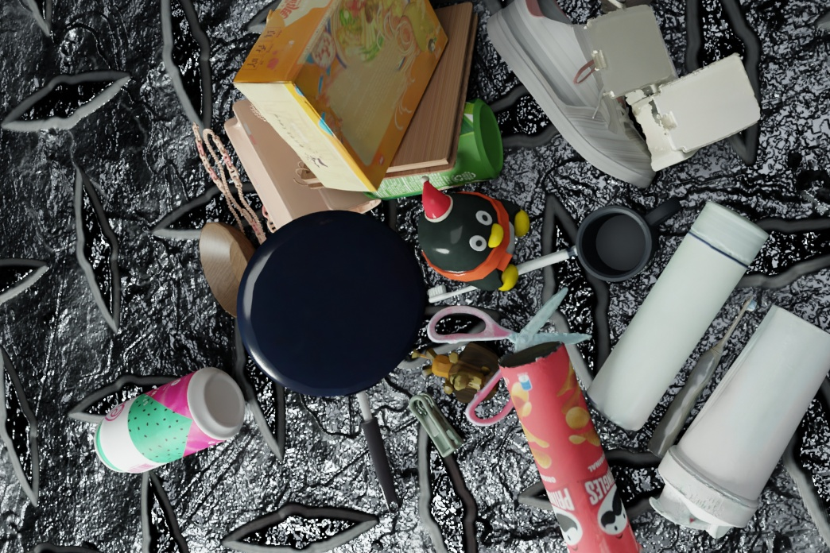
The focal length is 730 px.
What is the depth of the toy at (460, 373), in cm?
77.6
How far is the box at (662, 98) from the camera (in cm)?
62.0
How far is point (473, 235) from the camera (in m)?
0.690
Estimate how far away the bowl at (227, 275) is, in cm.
85.2
